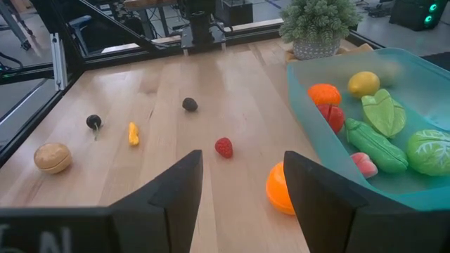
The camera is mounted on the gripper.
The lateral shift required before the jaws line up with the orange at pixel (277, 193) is 4 centimetres to the right.
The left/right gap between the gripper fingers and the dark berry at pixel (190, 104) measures 7 centimetres to the left.
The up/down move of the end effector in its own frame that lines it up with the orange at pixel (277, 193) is 9 centimetres down.
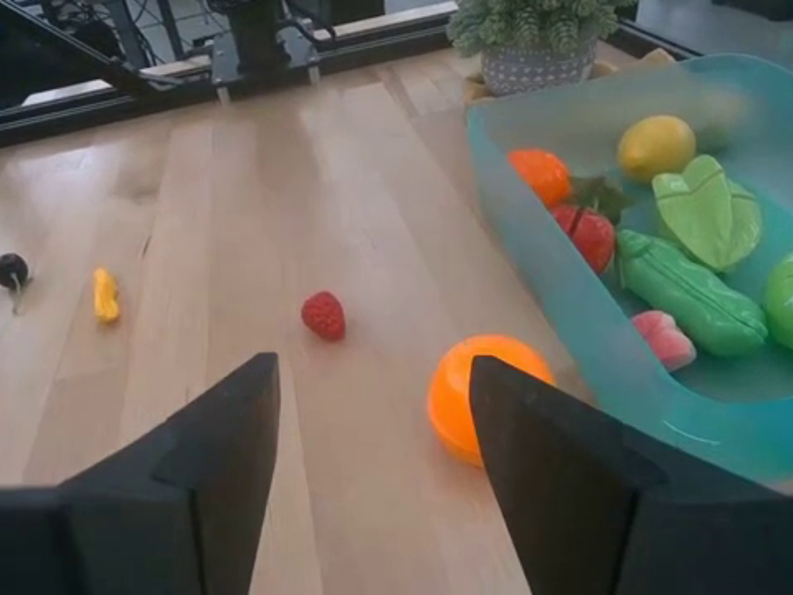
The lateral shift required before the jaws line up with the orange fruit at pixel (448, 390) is 4 centimetres to the right.
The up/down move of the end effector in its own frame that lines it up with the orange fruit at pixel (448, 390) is 6 centimetres down.
